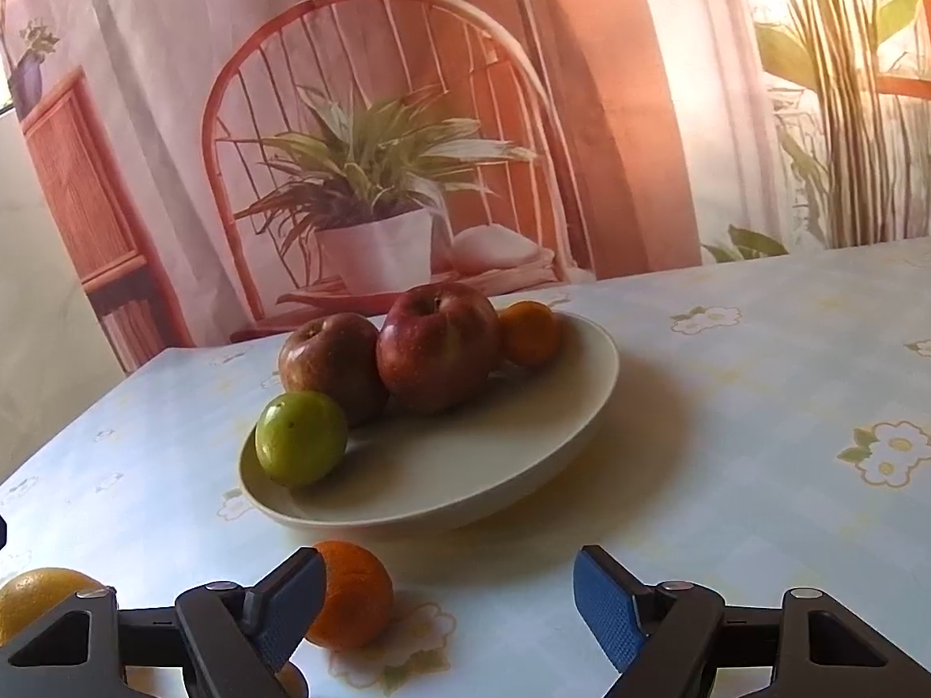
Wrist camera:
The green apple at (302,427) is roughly 4 cm across.
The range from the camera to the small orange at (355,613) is 18 cm.
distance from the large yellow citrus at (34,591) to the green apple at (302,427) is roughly 14 cm
